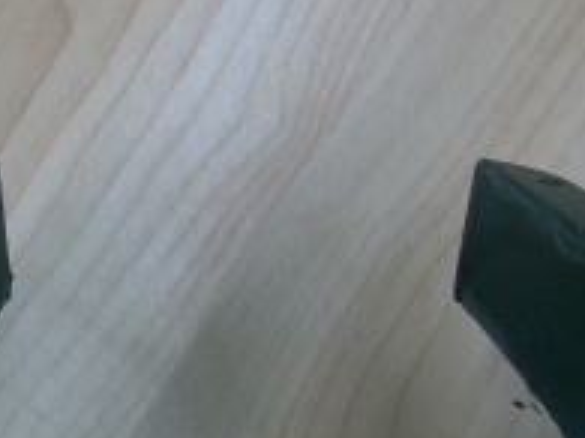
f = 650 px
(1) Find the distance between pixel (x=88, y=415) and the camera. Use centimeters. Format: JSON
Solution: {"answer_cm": 13.0}
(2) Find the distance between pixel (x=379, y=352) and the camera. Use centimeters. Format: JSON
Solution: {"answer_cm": 12.7}
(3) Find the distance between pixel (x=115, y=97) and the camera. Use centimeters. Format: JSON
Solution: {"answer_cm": 15.2}
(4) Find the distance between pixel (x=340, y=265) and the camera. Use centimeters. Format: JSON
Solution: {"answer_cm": 13.3}
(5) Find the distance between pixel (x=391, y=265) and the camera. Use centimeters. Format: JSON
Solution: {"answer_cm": 13.2}
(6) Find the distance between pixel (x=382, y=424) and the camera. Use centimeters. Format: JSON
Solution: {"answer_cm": 12.3}
